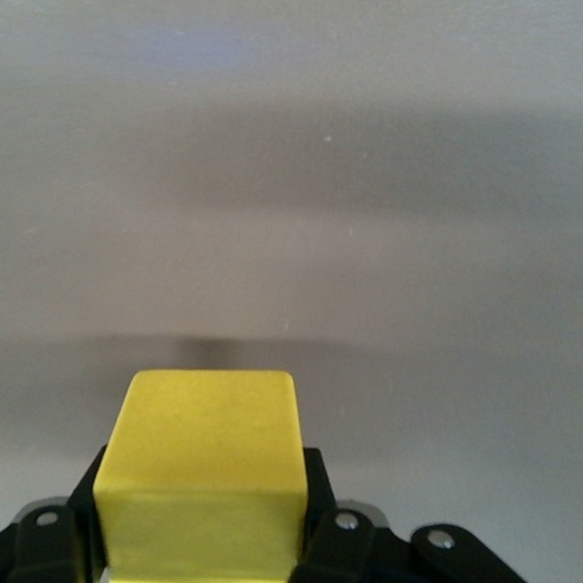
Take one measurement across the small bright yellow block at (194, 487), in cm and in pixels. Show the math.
Physical span ≈ 4.7 cm
Endpoints: (95, 487), (306, 487)
Span in the image = 306 − 95 = 211 px
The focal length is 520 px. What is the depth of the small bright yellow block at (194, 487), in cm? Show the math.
Depth = focal length × physical span / span in the image = 520 × 4.7 / 211 = 11.6 cm
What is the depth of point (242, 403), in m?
0.144
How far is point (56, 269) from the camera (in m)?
0.180
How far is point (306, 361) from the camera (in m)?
0.199
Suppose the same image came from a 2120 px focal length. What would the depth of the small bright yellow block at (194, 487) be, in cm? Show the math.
Depth = focal length × physical span / span in the image = 2120 × 4.7 / 211 = 47.2 cm
